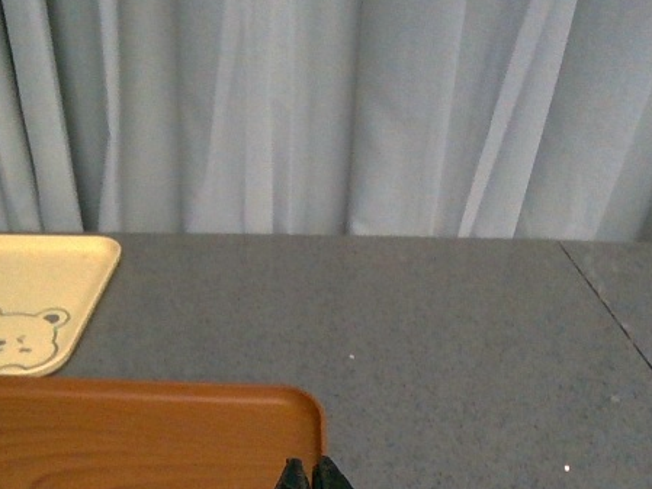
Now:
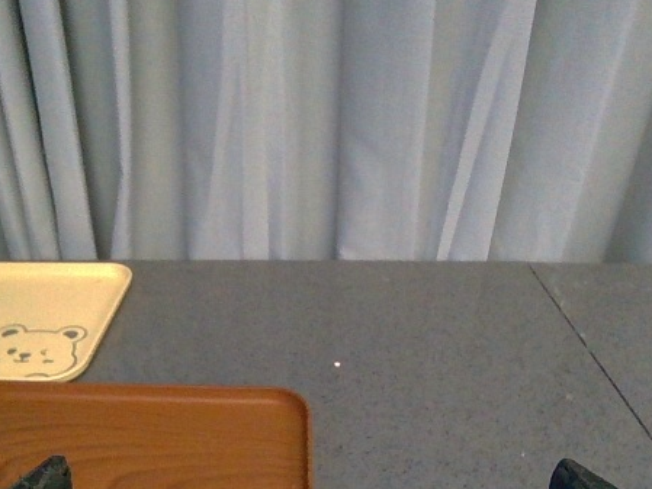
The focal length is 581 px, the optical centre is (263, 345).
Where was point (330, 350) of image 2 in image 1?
[343, 340]
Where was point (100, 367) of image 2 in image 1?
[85, 358]
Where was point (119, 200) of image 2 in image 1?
[107, 166]
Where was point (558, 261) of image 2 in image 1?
[592, 240]
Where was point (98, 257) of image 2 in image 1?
[83, 228]
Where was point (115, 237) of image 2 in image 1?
[103, 206]
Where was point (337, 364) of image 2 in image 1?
[352, 357]
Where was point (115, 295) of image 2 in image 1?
[102, 273]
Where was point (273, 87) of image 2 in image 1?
[282, 37]
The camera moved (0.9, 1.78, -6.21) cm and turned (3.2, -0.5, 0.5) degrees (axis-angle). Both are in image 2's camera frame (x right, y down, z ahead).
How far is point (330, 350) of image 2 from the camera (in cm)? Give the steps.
Match in image 1: (343, 340)
Lens distortion: small
Corrected for the turn = (343, 340) rotated by (-3.2, 0.5, -0.5) degrees = (348, 372)
Parallax in y = 372 − 350 = 22 px
Pixels from centre = 372 − 345 = 27 px
Depth = (focal length × move down − pixels from centre × move ahead) / parallax = (581 × 1.78 − 27 × (-6.21)) / 22 = (1034.18 − (-167.67)) / 22 = 1201.85 / 22 = 54.6 cm
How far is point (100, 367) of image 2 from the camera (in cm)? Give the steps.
Match in image 1: (85, 358)
Lens distortion: small
Corrected for the turn = (85, 358) rotated by (-3.2, 0.5, -0.5) degrees = (90, 392)
Parallax in y = 392 − 367 = 25 px
Pixels from centre = 392 − 345 = 47 px
Depth = (focal length × move down − pixels from centre × move ahead) / parallax = (581 × 1.78 − 47 × (-6.21)) / 25 = (1034.18 − (-291.87)) / 25 = 1326.05 / 25 = 53.0 cm
